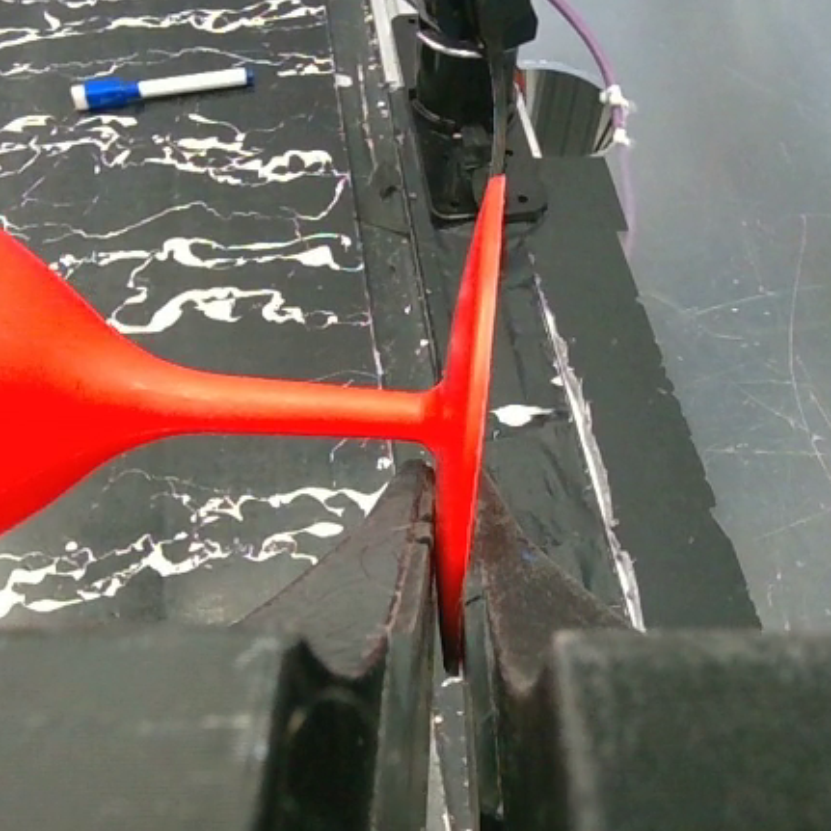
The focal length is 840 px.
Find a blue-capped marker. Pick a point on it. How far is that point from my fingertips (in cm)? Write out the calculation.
Where the fingertips would meet: at (445, 481), depth ≈ 14.9 cm
Blue-capped marker: at (108, 93), depth ≈ 51.7 cm
Forward = object depth − fingertip depth = 51.7 − 14.9 = 36.8 cm
Right of the fingertips ≈ -21.6 cm
Down from the fingertips ≈ -19.8 cm
Total distance = √(forward² + right² + down²) = √(36.8² + (-21.6)² + (-19.8)²) = 47.0 cm
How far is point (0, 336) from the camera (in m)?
0.119
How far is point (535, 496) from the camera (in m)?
0.395
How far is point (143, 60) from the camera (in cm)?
55.2
